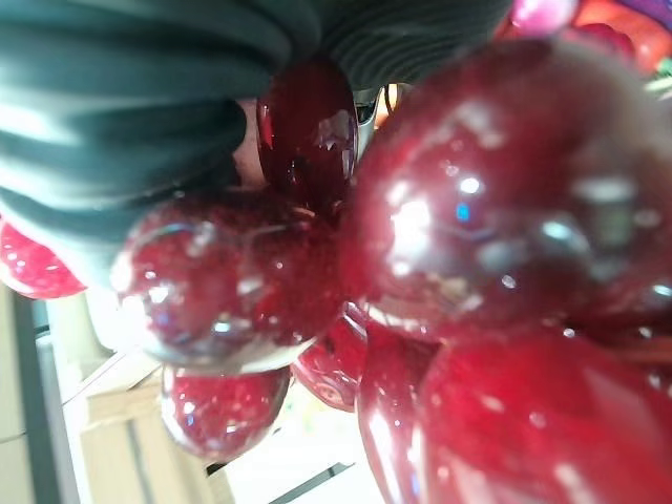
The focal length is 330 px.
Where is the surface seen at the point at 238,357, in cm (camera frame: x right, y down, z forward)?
(-1.5, 1.7, 6.4)

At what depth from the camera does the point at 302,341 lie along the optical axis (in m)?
0.073

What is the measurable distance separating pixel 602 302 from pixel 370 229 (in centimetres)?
4.2

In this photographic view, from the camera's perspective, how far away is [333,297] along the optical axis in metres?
0.073

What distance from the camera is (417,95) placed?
6.4 cm

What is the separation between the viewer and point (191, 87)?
53 mm

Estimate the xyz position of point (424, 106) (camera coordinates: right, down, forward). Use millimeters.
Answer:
(19, -30, 62)

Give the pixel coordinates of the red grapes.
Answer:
[473, 210]

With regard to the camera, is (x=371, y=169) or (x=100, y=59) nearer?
(x=100, y=59)

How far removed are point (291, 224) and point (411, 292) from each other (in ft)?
0.088

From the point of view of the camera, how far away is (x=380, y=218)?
6.4 cm

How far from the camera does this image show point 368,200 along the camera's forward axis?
66 millimetres

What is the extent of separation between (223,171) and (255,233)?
0.049 ft

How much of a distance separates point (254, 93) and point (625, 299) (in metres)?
0.076

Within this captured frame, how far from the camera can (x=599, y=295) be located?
0.058 meters

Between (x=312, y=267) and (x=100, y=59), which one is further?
(x=312, y=267)

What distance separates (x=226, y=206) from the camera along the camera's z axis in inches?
2.50
